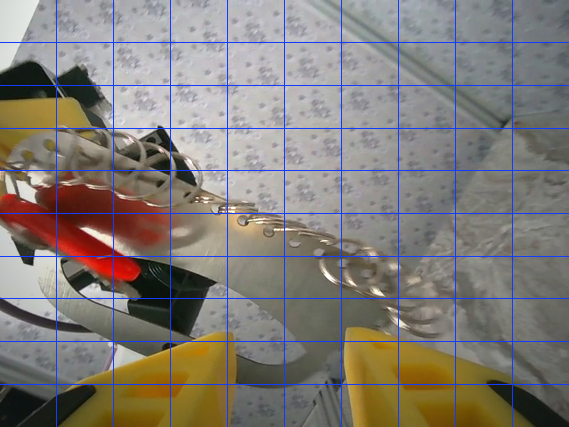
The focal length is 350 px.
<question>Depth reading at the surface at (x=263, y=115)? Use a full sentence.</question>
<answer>Measured from the camera, the surface at (x=263, y=115) is 74.4 cm away.</answer>
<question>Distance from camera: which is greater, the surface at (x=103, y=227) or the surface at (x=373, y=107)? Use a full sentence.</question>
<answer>Depth comparison of the surface at (x=103, y=227) and the surface at (x=373, y=107): the farther is the surface at (x=373, y=107).</answer>
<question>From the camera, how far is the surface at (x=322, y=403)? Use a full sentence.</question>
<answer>The surface at (x=322, y=403) is at a depth of 83.8 cm.</answer>
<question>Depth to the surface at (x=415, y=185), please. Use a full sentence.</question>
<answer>The camera is separated from the surface at (x=415, y=185) by 80.5 cm.</answer>
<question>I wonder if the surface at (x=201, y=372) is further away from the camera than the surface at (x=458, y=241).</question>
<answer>No</answer>
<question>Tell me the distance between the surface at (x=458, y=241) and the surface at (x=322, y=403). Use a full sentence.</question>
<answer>Going straight from the surface at (x=458, y=241) to the surface at (x=322, y=403) covers 50.1 cm.</answer>
